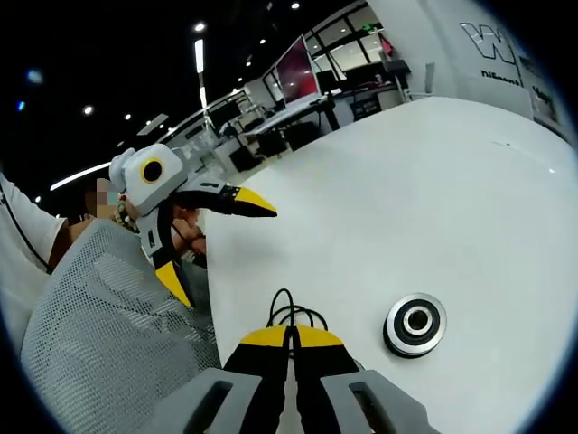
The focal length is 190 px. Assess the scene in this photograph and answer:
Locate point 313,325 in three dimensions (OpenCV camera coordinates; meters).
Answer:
(0.018, 0.077, 0.139)

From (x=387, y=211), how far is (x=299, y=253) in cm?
10.9

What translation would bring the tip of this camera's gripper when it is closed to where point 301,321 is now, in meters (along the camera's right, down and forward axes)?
(0.004, 0.015, 0.021)

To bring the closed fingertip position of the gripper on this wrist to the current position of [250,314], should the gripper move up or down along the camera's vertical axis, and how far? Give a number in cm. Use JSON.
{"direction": "down", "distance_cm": 2.2}

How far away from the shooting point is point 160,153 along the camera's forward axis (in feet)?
0.522

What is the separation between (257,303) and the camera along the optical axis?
18.0 centimetres

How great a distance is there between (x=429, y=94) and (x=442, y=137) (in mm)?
1693

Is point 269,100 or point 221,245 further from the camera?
point 269,100

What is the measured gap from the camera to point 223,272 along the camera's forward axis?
0.242 m

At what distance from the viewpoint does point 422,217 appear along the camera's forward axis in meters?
0.162

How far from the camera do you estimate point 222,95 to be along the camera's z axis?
9.988ft

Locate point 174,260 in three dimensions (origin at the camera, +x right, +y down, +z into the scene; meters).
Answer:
(-0.113, 0.031, 0.159)

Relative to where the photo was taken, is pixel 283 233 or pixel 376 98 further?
pixel 376 98

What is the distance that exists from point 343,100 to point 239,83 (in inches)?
115.90

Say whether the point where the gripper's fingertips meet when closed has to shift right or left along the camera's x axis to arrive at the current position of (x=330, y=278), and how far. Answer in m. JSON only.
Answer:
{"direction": "right", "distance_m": 0.030}

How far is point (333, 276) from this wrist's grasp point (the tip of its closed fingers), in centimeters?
5.6

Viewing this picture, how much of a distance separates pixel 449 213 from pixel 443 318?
11.7 cm

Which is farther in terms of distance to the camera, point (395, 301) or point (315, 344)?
point (395, 301)

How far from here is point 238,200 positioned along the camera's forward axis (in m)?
0.196

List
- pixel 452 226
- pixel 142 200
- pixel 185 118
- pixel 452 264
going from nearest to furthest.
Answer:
pixel 452 264, pixel 452 226, pixel 142 200, pixel 185 118

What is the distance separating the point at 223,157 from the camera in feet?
8.421

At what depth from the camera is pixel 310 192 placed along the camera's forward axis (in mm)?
293

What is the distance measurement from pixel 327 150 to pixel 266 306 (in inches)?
14.06

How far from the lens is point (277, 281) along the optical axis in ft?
0.625

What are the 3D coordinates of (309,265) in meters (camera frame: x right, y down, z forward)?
(0.017, 0.036, 0.188)

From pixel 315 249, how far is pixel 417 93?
204.8cm

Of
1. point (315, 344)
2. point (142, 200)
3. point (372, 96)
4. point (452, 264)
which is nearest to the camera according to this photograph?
point (315, 344)
